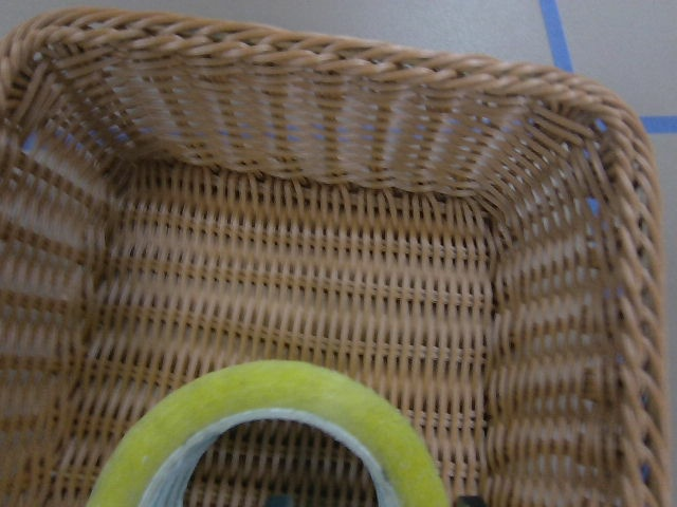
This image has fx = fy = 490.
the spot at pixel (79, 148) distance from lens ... 20.2 centimetres
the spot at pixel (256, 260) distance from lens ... 21.9 centimetres
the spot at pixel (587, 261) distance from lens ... 18.2 centimetres
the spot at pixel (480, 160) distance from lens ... 21.0 centimetres
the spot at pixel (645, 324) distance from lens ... 16.2 centimetres
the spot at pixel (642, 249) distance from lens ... 16.8 centimetres
